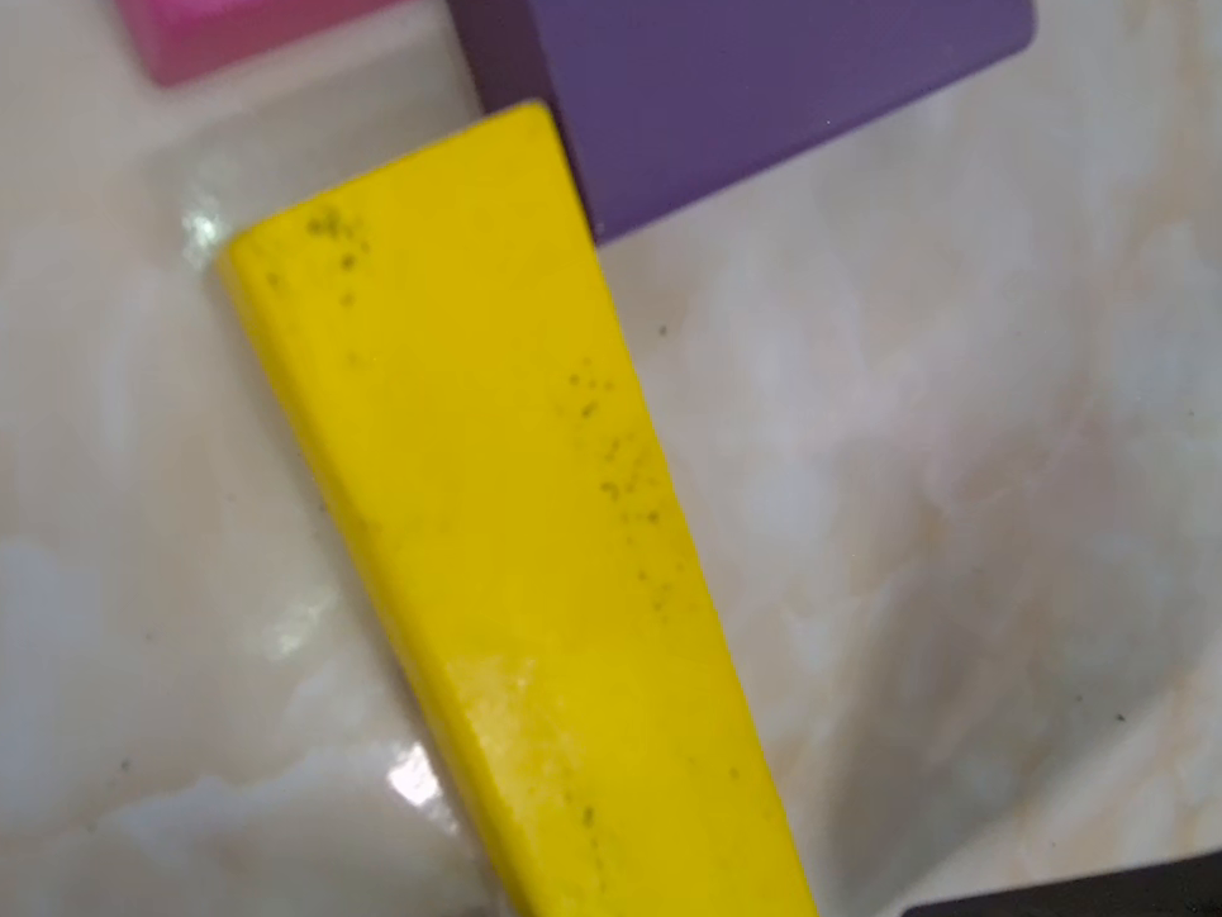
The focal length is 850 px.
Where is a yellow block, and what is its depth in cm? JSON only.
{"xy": [424, 304], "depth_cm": 7.0}
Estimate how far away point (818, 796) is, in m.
0.116
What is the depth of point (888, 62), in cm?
8.8
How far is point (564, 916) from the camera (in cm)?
8.1
